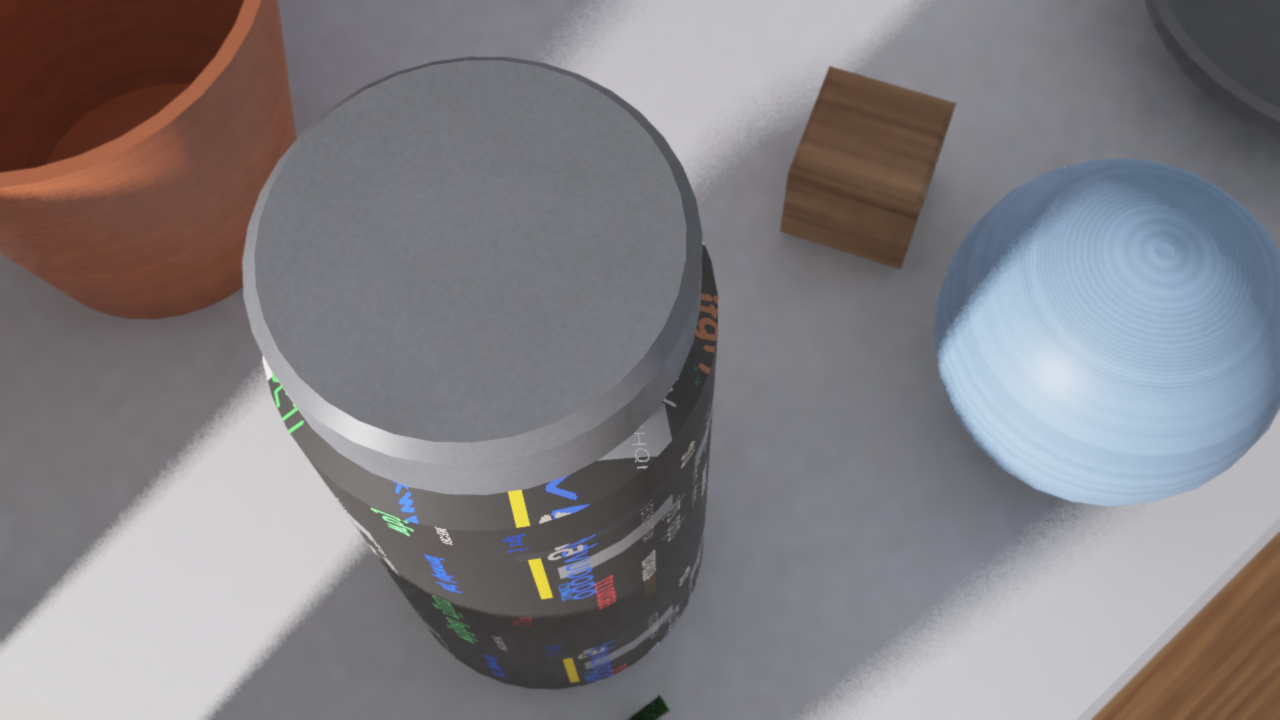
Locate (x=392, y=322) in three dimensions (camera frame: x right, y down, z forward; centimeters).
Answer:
(-2.9, -0.4, 16.8)

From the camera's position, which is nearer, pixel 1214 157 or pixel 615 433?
pixel 615 433

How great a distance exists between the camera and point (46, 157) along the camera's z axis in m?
0.33

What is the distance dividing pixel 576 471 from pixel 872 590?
129 mm

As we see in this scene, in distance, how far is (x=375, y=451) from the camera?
0.16 meters

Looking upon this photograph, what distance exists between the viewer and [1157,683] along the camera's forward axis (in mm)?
1076

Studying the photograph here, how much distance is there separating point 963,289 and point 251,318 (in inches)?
5.61

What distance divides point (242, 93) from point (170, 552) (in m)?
0.10

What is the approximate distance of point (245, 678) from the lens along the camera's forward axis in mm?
284

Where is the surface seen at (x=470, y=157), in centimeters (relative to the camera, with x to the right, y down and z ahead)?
(-2.1, -2.5, 17.6)

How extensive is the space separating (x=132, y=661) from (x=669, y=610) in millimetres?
111

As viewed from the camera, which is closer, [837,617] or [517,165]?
[517,165]

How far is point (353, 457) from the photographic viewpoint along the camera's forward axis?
0.564ft

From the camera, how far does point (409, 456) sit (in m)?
0.16

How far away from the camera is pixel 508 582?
20.1 centimetres

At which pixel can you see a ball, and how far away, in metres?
(1113, 332), 0.242 metres

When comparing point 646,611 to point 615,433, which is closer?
point 615,433

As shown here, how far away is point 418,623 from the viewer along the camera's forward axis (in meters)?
0.29

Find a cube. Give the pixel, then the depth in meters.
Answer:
(864, 166), 0.295 meters
